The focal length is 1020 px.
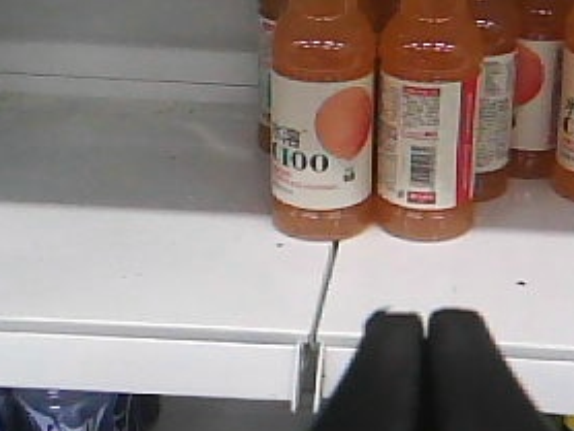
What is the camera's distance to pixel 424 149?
1.986ft

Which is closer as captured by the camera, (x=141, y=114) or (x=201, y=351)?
(x=201, y=351)

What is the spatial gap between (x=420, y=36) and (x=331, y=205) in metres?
0.118

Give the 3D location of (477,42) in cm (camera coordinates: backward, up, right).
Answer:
(-59.5, 10.3, 11.2)

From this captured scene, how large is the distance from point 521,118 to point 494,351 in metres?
0.615

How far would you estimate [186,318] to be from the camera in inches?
22.15

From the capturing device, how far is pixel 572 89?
2.155 ft

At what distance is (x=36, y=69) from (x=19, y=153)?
0.134m

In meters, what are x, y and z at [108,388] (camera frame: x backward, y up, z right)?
(-0.559, -0.089, -0.091)

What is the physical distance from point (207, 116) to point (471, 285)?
0.321 metres

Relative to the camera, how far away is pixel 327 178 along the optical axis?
2.031 ft

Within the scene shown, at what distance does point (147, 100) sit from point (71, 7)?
0.312 ft

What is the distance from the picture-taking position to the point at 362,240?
63.7 cm

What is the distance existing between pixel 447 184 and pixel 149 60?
33.5 centimetres

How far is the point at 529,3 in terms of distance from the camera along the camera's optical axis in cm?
67.0

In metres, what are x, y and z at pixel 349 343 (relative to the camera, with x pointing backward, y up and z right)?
(-0.543, -0.067, 0.033)

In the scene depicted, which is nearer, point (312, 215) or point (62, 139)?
point (312, 215)

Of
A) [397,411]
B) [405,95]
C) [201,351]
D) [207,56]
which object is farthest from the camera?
[207,56]

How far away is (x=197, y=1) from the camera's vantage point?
0.830m

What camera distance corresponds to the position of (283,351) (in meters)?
0.541

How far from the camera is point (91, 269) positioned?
2.008 feet

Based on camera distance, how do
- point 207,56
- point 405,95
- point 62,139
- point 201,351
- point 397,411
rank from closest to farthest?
point 397,411 < point 201,351 < point 405,95 < point 62,139 < point 207,56

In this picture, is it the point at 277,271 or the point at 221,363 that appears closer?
the point at 221,363
